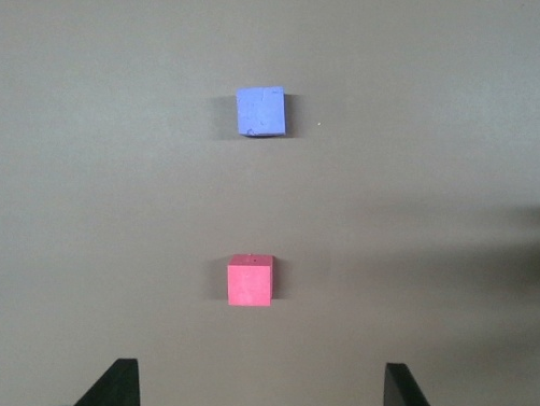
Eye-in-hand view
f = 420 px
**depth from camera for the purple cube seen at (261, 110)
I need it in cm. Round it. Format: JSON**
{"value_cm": 55}

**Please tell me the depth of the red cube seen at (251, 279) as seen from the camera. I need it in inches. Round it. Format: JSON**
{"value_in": 23}

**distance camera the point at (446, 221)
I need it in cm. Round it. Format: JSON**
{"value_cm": 61}

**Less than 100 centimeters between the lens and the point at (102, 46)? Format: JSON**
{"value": true}

